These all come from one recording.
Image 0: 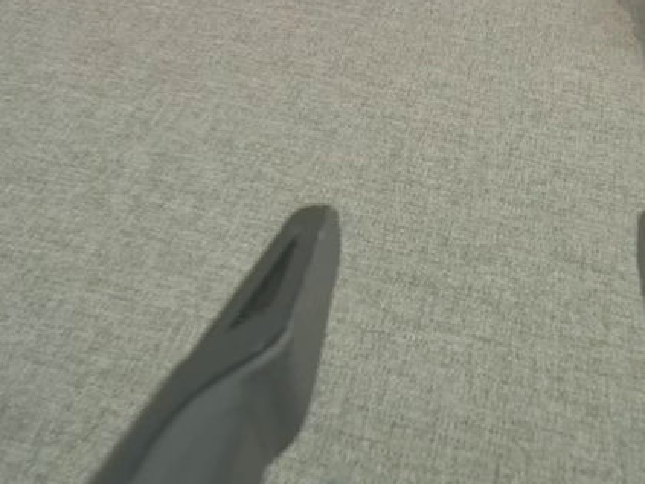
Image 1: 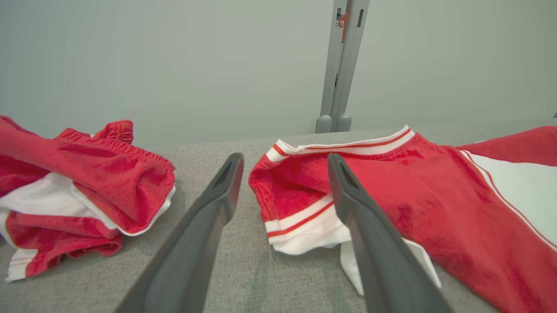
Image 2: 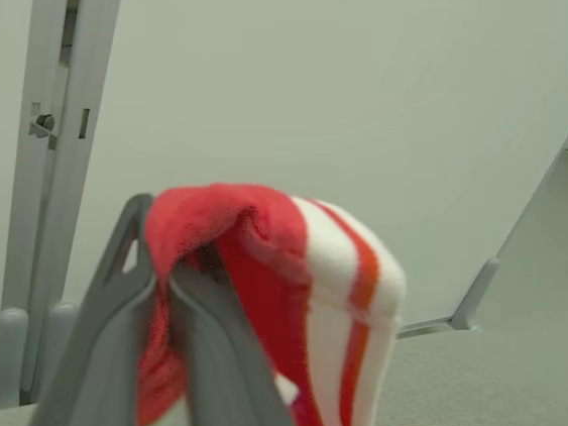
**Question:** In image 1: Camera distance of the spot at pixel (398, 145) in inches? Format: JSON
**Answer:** {"estimate_in": 8.2}

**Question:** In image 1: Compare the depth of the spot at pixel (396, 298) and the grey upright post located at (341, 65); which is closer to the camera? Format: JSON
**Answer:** {"estimate": "spot at pixel (396, 298)"}

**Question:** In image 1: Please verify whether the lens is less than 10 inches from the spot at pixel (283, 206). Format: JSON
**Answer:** {"estimate": true}

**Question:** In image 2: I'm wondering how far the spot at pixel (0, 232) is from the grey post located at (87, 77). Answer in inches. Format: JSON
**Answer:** {"estimate_in": 7.8}

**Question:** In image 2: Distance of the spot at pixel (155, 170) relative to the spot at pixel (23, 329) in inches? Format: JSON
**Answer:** {"estimate_in": 9.9}

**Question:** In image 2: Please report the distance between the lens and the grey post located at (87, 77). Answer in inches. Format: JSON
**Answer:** {"estimate_in": 18.1}

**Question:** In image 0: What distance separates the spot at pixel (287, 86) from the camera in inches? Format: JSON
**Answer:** {"estimate_in": 9.0}

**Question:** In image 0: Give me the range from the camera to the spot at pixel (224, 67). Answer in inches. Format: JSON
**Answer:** {"estimate_in": 9.2}

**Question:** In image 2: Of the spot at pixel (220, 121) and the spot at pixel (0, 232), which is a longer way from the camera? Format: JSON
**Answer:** {"estimate": "spot at pixel (220, 121)"}

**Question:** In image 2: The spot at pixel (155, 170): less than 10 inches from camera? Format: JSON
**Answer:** {"estimate": false}

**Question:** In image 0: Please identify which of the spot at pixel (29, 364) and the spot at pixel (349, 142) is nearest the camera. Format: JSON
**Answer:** {"estimate": "spot at pixel (29, 364)"}

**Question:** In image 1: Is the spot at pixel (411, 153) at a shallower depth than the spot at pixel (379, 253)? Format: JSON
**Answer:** {"estimate": false}

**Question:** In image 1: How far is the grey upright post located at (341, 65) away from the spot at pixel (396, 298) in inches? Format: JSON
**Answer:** {"estimate_in": 21.8}

